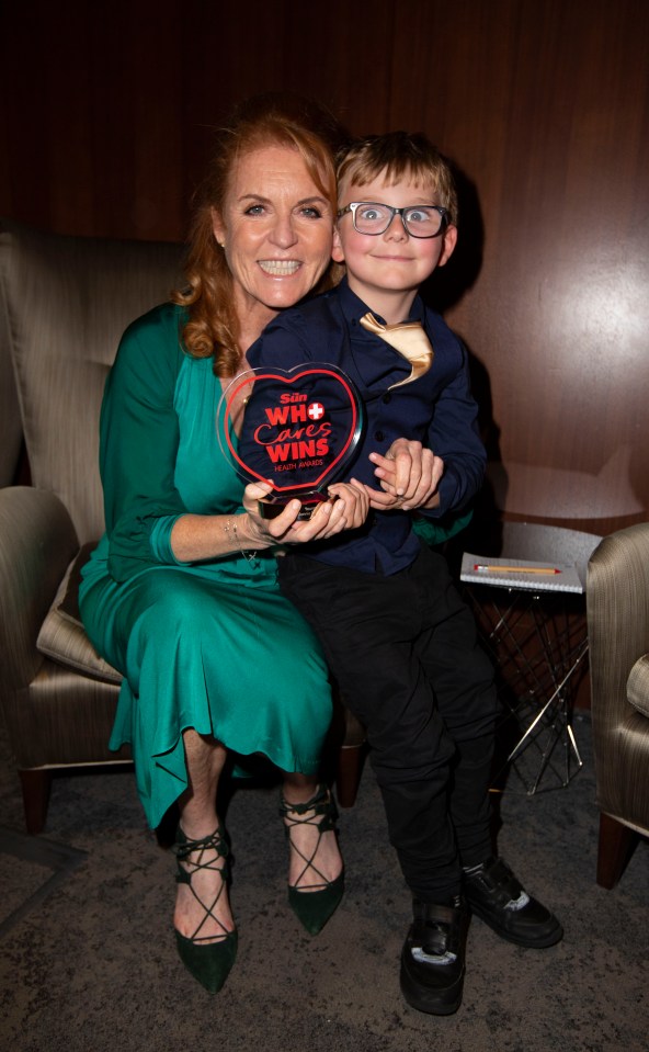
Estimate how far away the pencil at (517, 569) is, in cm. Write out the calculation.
Edges: (473, 569), (561, 571)
True span across the view ~ 17.7 cm
Span in pixels = sqrt((561 - 473)**2 + (571 - 569)**2) = 88 px
Focal length ~ 820 px
Distance from the camera = focal length * true span / span in pixels = 820 * 17.7 / 88 = 164.9 cm
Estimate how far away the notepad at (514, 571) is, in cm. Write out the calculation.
Edges: (460, 568), (581, 581)
True span across the view ~ 23.9 cm
Span in pixels = sqrt((581 - 460)**2 + (581 - 568)**2) = 122 px
Distance from the camera = focal length * true span / span in pixels = 820 * 23.9 / 122 = 160.6 cm
